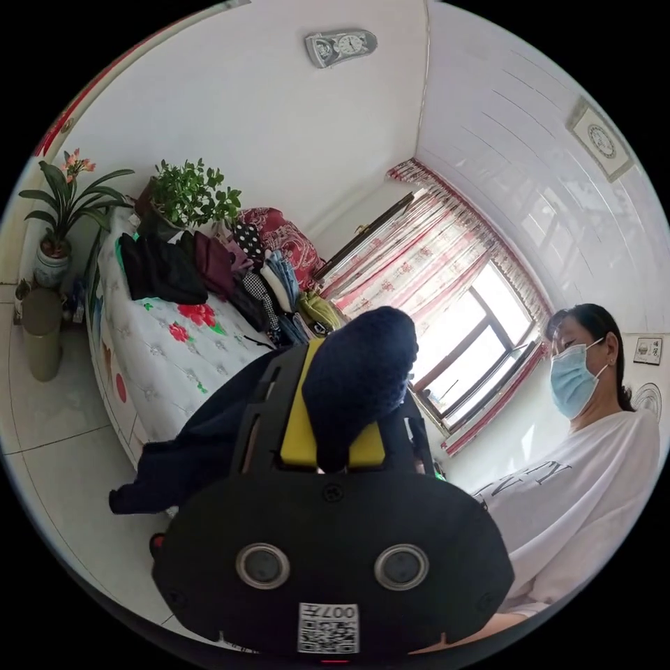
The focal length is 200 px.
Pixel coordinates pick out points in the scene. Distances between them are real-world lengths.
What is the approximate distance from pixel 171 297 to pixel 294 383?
703mm

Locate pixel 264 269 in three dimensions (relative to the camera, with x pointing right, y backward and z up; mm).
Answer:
(-378, -949, 374)

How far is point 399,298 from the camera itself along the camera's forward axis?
2.265m

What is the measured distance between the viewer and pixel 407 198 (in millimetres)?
1806

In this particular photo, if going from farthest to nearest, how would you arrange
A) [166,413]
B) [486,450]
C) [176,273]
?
[486,450] > [176,273] > [166,413]

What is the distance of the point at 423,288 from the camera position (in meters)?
2.217

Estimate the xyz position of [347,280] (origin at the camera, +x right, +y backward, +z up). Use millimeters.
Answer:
(124, -2201, 697)

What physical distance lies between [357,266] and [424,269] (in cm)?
84.0

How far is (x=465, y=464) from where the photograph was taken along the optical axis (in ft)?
6.230

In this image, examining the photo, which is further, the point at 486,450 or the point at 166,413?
the point at 486,450

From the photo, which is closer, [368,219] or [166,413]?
[166,413]

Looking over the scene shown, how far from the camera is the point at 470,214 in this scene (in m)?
2.022

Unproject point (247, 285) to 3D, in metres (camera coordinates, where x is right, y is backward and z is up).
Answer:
(-0.478, -0.962, 0.296)

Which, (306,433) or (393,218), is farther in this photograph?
(393,218)

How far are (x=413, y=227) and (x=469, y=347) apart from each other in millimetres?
1783

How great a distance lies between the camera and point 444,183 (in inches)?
79.25

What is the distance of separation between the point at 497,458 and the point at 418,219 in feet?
10.082

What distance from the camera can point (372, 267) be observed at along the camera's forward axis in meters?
2.204

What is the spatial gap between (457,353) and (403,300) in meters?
1.090

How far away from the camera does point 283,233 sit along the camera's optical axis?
55.79 inches

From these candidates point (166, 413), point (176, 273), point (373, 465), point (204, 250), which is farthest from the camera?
point (204, 250)

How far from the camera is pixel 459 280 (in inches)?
85.24

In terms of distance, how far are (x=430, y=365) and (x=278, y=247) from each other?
7.439 feet
